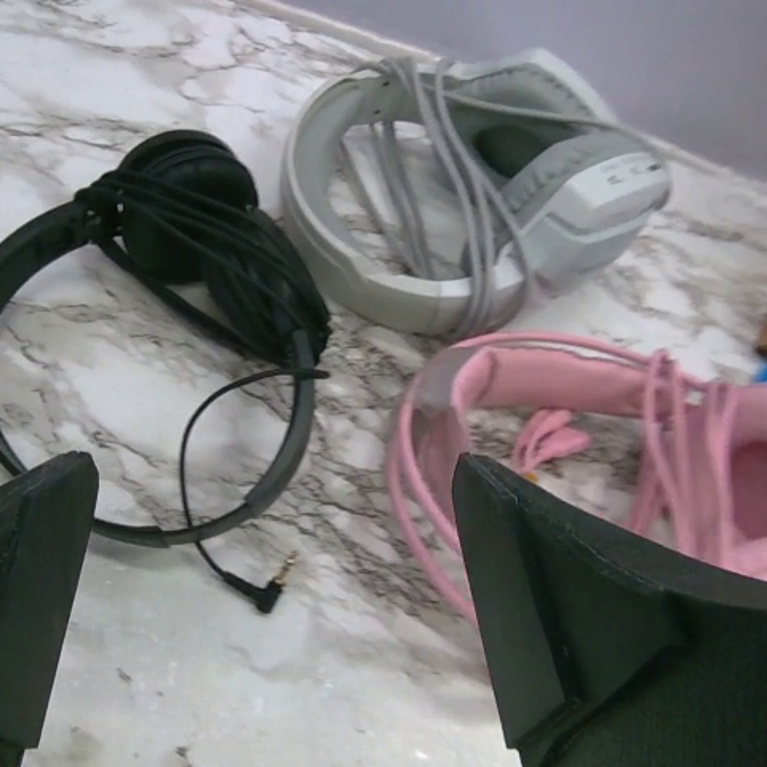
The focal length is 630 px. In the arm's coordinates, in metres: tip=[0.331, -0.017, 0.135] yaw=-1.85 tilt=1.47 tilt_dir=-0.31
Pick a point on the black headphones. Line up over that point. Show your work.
Black headphones: at (178, 200)
Where the gripper would land: (213, 605)
Error right in the picture ≈ -0.035 m
Error up in the picture ≈ 0.151 m
Picture right, in the arm's axes = (cos(yaw), sin(yaw)) = (cos(-1.85), sin(-1.85)) = (-0.276, -0.961)
Picture up, in the arm's axes = (-sin(yaw), cos(yaw)) = (0.961, -0.276)
Move = error right * picture right + error up * picture up = -0.035 * (-0.276, -0.961) + 0.151 * (0.961, -0.276) = (0.155, -0.008) m
New position = tip + move = (0.331, -0.017) + (0.155, -0.008) = (0.486, -0.025) m
Length of the move = sqrt(0.155^2 + (-0.008)^2) = 0.155 m
Lined up before moving (within 0.02 m)? 0.155 >= 0.02, so no
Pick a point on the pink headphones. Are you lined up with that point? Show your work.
Pink headphones: at (724, 456)
Where the gripper would land: (213, 605)
Error right in the picture ≈ 0.186 m
Error up in the picture ≈ 0.045 m
Picture right, in the arm's axes = (cos(yaw), sin(yaw)) = (cos(-1.85), sin(-1.85)) = (-0.276, -0.961)
Picture up, in the arm's axes = (-sin(yaw), cos(yaw)) = (0.961, -0.276)
Move = error right * picture right + error up * picture up = 0.186 * (-0.276, -0.961) + 0.045 * (0.961, -0.276) = (-0.008, -0.191) m
New position = tip + move = (0.331, -0.017) + (-0.008, -0.191) = (0.323, -0.208) m
Length of the move = sqrt((-0.008)^2 + (-0.191)^2) = 0.191 m
Lined up (within 0.02 m)? 0.191 >= 0.02, so no
